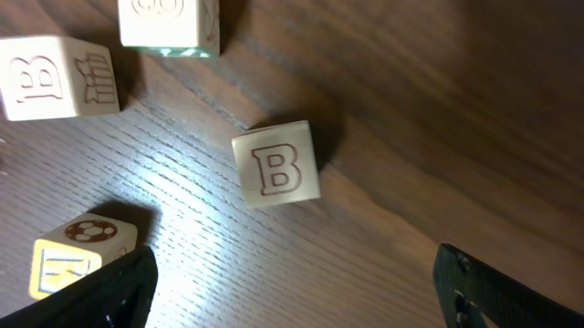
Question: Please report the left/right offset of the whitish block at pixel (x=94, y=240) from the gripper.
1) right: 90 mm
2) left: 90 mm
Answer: 2) left: 90 mm

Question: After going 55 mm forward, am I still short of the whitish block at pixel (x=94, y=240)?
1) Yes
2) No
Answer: 2) No

